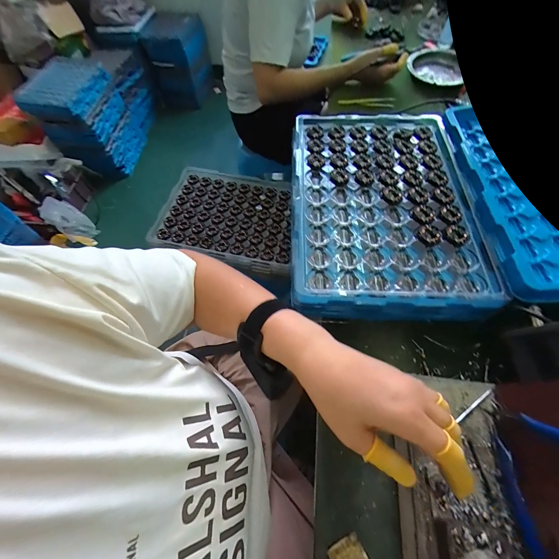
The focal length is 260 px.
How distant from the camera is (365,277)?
14.27 inches

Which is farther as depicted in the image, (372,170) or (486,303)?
(372,170)

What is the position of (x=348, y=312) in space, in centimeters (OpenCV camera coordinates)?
(9.4, 4.5, 35.8)

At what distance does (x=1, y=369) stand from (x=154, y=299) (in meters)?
0.109

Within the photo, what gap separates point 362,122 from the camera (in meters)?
0.493

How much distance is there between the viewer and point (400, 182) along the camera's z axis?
1.396 feet

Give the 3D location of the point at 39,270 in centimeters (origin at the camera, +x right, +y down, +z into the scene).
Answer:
(-15.2, -0.6, 16.7)

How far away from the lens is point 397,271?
364 millimetres

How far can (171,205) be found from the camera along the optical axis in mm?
702

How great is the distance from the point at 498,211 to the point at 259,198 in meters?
0.514

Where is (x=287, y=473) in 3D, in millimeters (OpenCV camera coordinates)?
(16, 394, 536)

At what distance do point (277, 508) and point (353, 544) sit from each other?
22.9 cm

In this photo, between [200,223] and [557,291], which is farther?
[200,223]

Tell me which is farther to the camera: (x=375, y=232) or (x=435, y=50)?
(x=435, y=50)

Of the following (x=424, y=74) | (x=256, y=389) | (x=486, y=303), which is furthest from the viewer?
(x=424, y=74)

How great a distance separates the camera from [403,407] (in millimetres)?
191

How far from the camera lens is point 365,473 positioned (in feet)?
1.001

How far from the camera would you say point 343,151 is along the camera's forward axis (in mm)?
460

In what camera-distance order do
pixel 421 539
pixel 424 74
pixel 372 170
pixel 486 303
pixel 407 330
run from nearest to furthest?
1. pixel 421 539
2. pixel 486 303
3. pixel 407 330
4. pixel 372 170
5. pixel 424 74

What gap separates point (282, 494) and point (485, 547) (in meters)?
0.346

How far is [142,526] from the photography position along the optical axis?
16.8 centimetres

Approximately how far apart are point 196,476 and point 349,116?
57.5 cm

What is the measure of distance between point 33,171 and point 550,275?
6.992 feet
